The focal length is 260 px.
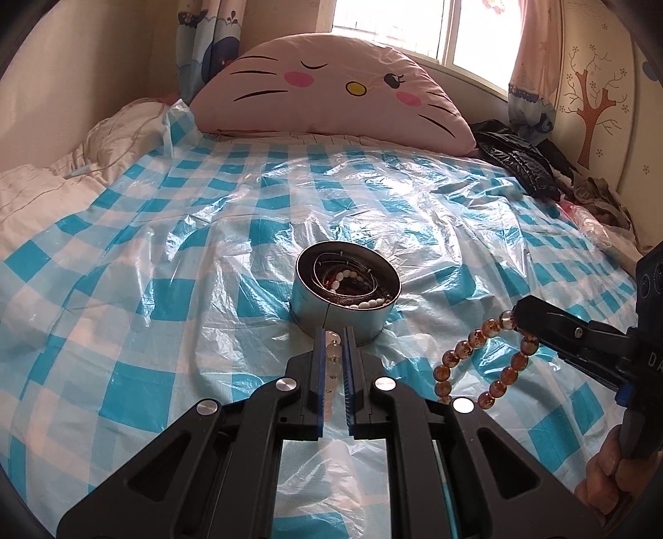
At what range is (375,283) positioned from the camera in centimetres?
25.8

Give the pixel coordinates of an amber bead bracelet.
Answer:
(485, 361)

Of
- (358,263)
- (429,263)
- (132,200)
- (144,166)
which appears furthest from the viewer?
(144,166)

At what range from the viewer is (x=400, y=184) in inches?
21.02

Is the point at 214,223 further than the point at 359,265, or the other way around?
the point at 214,223

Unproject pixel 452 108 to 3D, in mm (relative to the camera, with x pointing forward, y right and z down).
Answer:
(790, 497, -651)

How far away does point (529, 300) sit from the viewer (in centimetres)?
10.1

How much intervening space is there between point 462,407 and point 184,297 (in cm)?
24.7

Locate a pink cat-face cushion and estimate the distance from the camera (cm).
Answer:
(332, 91), 70.5 cm

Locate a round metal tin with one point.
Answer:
[344,307]

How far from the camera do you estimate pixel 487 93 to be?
0.916m

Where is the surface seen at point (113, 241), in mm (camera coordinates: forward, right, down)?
(243, -282, -37)

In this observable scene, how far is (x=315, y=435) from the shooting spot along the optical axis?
0.216ft

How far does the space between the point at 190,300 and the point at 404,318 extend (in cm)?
21.6

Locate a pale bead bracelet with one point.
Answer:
[334,346]

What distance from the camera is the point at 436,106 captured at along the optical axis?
2.483ft

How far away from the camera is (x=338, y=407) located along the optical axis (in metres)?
0.166

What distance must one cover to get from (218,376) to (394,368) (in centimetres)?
14.0

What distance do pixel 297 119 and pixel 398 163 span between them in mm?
369

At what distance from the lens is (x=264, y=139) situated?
0.741 meters

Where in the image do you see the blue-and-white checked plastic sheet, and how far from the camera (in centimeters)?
(124,249), 23.8 centimeters

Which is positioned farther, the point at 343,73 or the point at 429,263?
the point at 343,73
